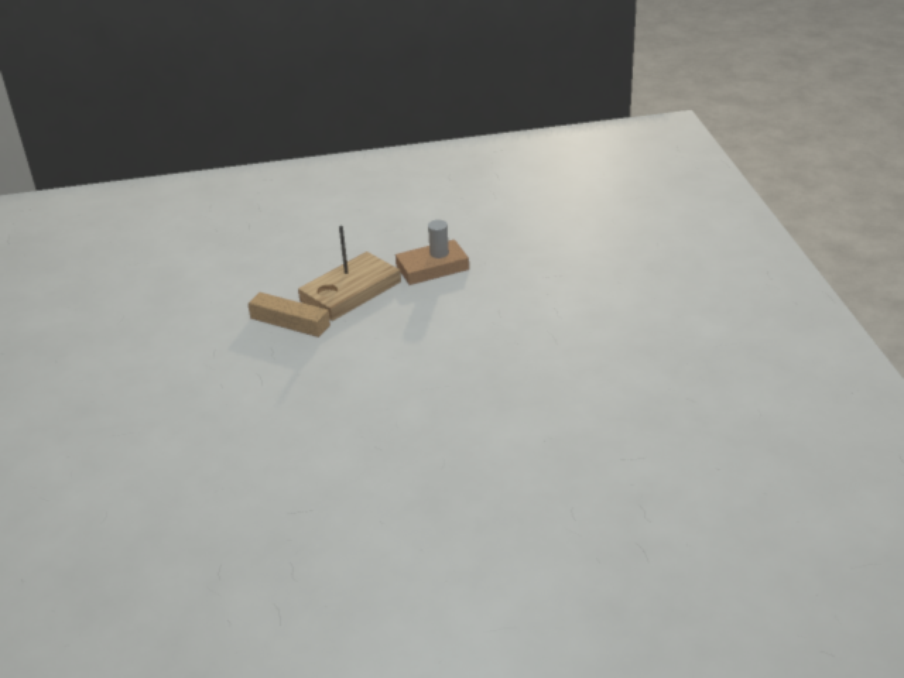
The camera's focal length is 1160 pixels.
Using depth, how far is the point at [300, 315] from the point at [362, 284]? 0.073 metres.
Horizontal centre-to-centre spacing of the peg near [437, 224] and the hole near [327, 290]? 0.117 metres.
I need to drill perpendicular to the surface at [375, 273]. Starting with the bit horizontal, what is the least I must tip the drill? 89°.
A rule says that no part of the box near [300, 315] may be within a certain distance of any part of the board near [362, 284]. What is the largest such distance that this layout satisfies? 0.007 metres.
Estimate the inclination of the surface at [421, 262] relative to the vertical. 88°.
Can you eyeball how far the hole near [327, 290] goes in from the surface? 0.006 metres.
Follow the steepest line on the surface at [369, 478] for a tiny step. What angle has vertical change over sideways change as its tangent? 0°.
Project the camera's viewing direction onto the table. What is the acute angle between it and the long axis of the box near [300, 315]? 62°.
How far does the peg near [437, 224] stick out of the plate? 0.032 metres.
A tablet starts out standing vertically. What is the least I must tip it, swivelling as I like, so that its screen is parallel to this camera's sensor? 37°.
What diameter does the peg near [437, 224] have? 0.018 metres.
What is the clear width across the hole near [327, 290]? 0.020 metres.
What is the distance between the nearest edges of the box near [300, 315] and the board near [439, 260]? 0.091 metres.
